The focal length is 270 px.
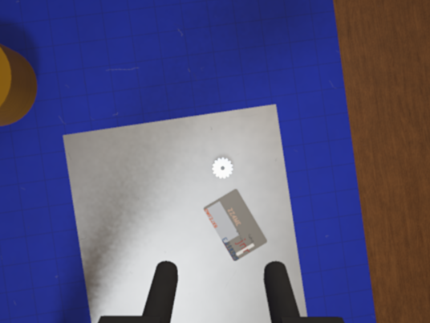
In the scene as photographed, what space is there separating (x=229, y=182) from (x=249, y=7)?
0.242 metres

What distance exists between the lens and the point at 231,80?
0.370 m

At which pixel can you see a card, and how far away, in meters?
(235,225), 0.376 meters

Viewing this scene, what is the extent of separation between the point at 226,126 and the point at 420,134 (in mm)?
1331

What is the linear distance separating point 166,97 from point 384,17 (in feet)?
4.536

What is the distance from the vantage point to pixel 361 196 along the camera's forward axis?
4.227 feet

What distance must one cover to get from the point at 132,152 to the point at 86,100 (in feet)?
0.308

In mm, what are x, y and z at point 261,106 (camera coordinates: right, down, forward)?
(63, -76, 371)

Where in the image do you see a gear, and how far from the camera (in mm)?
(226, 168), 364 mm

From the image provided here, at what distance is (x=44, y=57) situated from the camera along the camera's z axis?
364 mm

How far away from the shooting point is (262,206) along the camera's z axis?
1.234 ft

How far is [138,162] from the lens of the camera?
371 mm

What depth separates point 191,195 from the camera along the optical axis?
37.4 centimetres

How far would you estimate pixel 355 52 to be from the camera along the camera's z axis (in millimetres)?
1264

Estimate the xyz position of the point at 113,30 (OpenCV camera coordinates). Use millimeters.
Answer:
(-138, -178, 364)

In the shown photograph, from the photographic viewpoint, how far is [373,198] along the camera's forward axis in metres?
1.290
